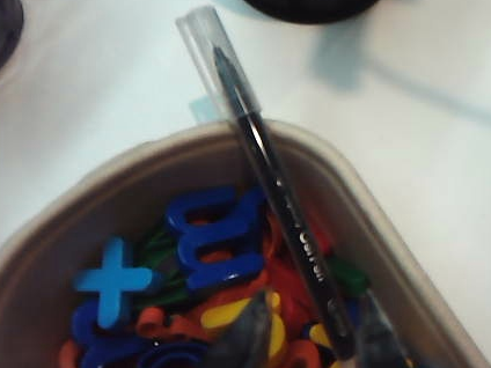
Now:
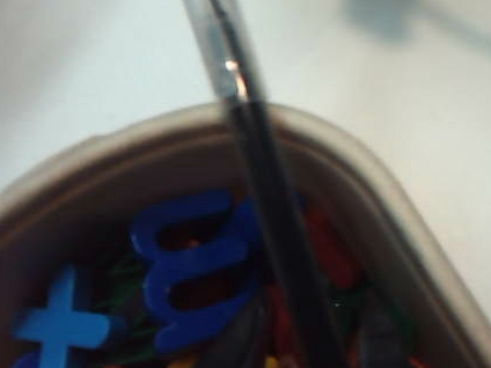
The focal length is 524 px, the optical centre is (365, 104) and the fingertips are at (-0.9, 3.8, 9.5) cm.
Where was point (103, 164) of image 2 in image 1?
[154, 160]
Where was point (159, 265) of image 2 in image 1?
[187, 235]
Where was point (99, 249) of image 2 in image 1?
[139, 228]
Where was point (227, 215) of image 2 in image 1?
[233, 203]
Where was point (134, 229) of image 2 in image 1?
[169, 210]
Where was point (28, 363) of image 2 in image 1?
[88, 307]
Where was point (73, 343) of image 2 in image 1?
[125, 288]
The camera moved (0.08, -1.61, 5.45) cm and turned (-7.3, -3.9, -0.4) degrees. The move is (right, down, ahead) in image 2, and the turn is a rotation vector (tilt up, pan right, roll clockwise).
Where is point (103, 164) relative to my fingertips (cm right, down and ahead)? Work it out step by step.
Match in image 1: (154, 160)
Lens distortion: small
Corrected for the turn = (154, 160) rotated by (7.3, 3.9, 0.4) degrees = (195, 91)
Disparity in x = 195 - 103 = 92 px
Pixels from centre = 195 - 365 = -170 px
Depth = (focal length * move right - pixels from centre * move ahead) / disparity = (524 * 0.08 - (-170) * 5.45) / 92 = (41.92 - (-926.5)) / 92 = 968.42 / 92 = 10.5 cm
Right of the camera = (x - centre x) * depth / focal length = (103 - 365) * 10.5 / 524 = -5.2 cm
Down from the camera = (y - centre y) * depth / focal length = (164 - 104) * 10.5 / 524 = 1.2 cm
From the fingertips = (right, down, depth) - fingertips = (-5.2, 1.2, 10.5) - (-0.9, 3.8, 9.5) = (-4.3, -2.6, 1.0) cm
Between the fingers? no
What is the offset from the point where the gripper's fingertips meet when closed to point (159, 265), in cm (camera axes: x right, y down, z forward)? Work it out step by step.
Match in image 1: (187, 235)
Lens distortion: small
Corrected for the turn = (187, 235) rotated by (7.3, 3.9, 0.4) degrees = (229, 163)
Disparity in y = 163 - 265 = -102 px
Pixels from centre = 163 - 104 = 59 px
Depth = (focal length * move down - pixels from centre * move ahead) / disparity = (524 * (-1.61) - 59 * 5.45) / (-102) = (-843.64 - 321.55) / (-102) = -1165.19 / (-102) = 11.4 cm
Right of the camera = (x - centre x) * depth / focal length = (159 - 365) * 11.4 / 524 = -4.5 cm
Down from the camera = (y - centre y) * depth / focal length = (265 - 104) * 11.4 / 524 = 3.5 cm
From the fingertips = (right, down, depth) - fingertips = (-4.5, 3.5, 11.4) - (-0.9, 3.8, 9.5) = (-3.6, -0.3, 1.9) cm
Between the fingers? no
